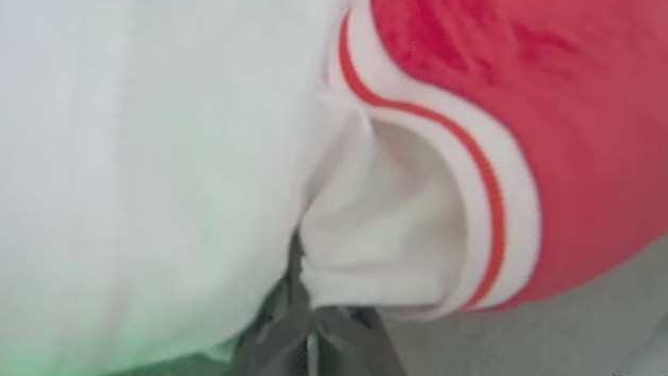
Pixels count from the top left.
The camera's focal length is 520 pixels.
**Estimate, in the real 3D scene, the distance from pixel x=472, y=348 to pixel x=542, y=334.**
0.038 meters

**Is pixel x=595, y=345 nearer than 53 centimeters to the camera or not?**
yes

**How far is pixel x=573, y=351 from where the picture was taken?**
0.204 meters

